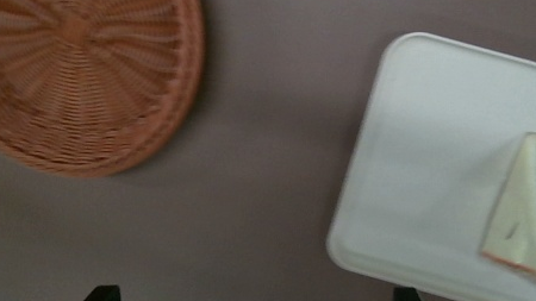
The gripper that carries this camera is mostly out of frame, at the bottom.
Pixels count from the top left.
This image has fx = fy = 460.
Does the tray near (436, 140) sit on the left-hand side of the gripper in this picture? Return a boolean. false
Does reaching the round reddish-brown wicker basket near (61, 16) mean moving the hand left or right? left
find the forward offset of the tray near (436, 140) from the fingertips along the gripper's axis 31.2 cm
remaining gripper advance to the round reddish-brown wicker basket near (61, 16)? 34.4 cm
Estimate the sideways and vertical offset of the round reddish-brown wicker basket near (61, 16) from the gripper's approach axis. left by 23.0 cm and up by 13.3 cm
